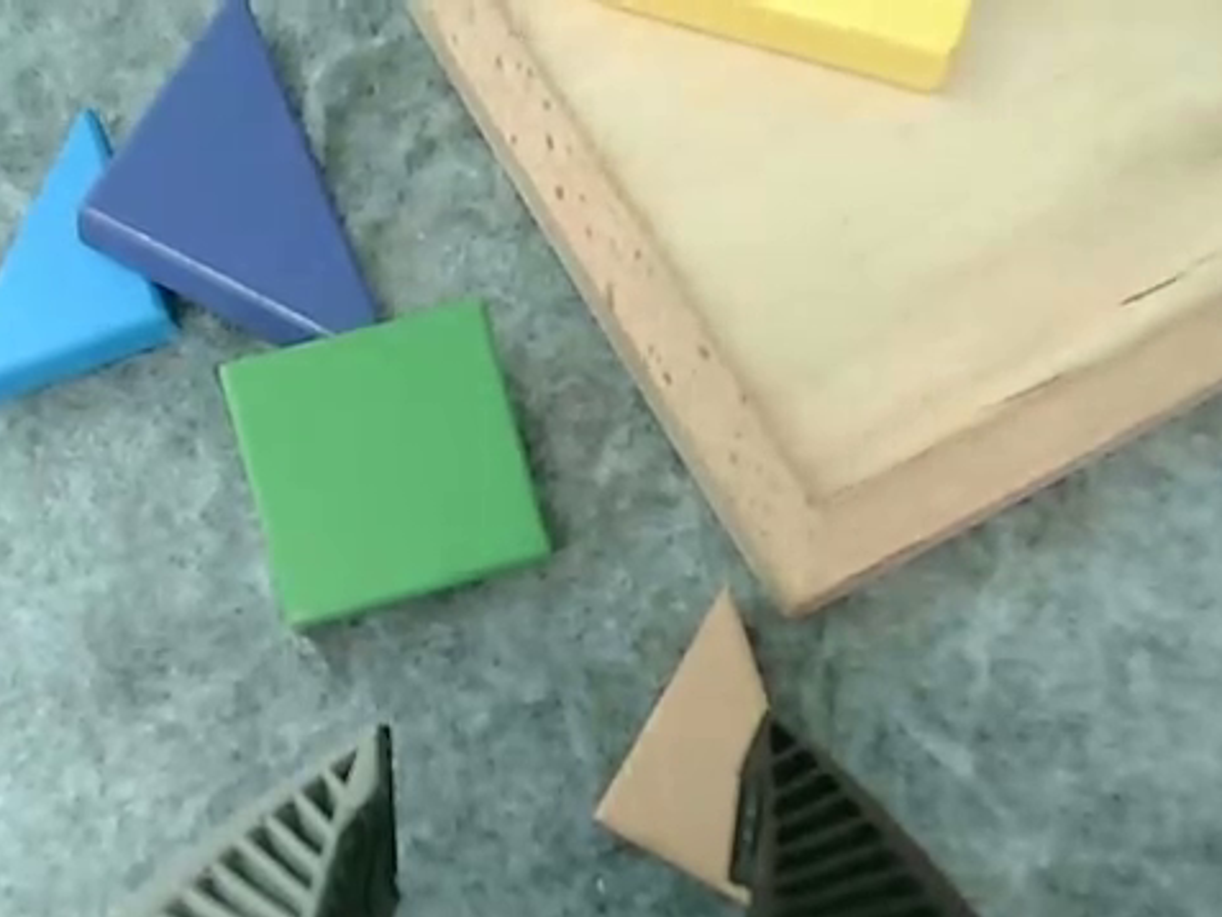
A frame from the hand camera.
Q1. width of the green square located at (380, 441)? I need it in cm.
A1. 3.0 cm.

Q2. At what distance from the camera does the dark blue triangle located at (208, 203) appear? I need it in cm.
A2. 14.5 cm.

